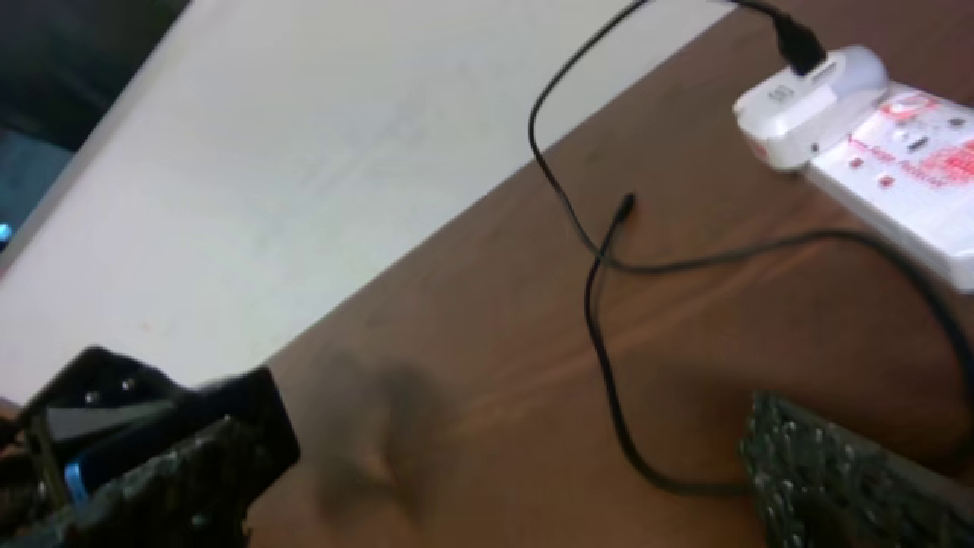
When the gripper slides sideways to push the white adapter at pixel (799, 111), which side of the gripper leads, right or left, from the camera's view?
Answer: right
If the robot turns its camera a little to the right, does the white elongated power strip move toward the middle of the view?
Answer: yes
